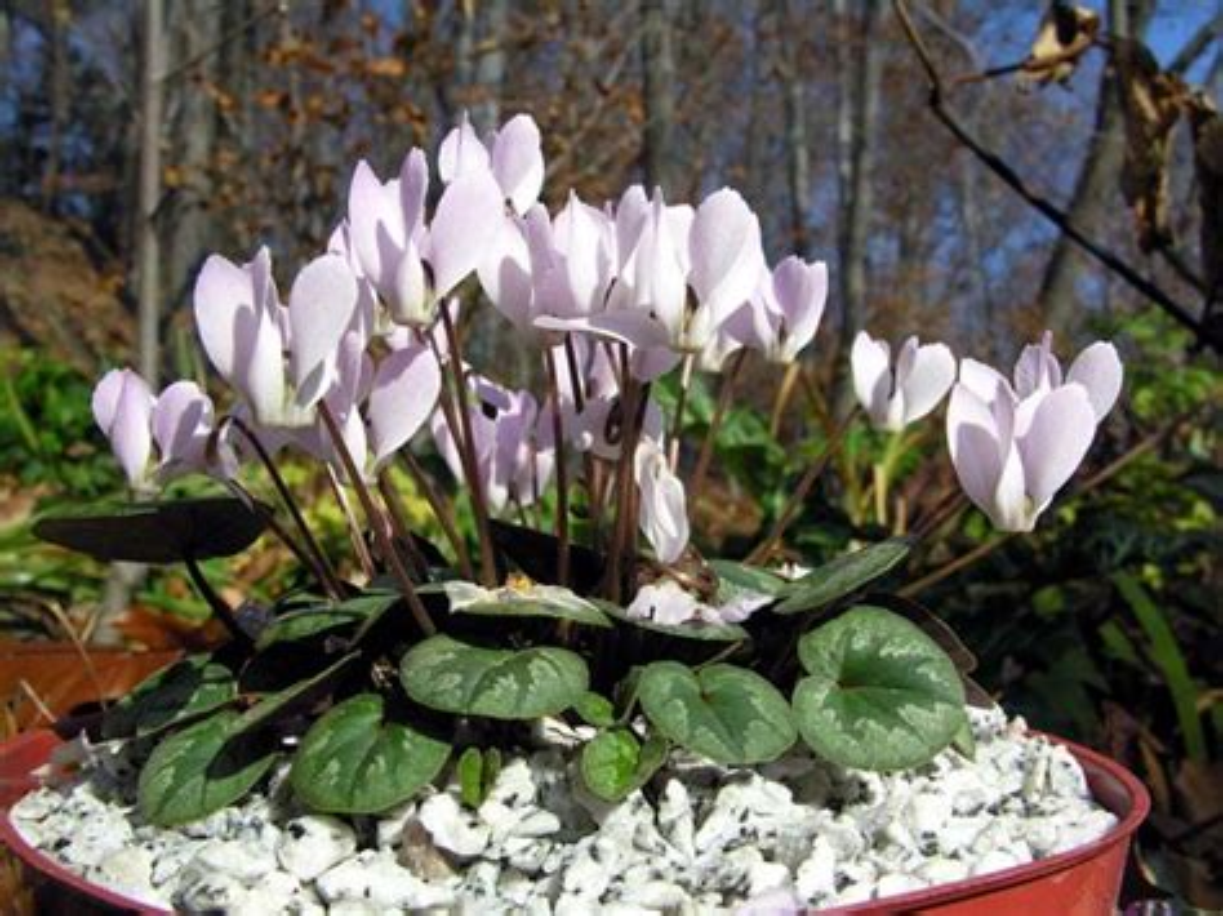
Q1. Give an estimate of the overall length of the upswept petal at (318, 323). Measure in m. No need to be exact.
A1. approx. 0.02m

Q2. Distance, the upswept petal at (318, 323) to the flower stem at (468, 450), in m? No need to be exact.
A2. approx. 0.05m

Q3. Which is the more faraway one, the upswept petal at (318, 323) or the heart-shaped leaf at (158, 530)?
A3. the heart-shaped leaf

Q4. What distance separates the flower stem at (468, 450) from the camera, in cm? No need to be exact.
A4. approx. 35cm

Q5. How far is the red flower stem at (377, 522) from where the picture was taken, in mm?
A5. approx. 335mm

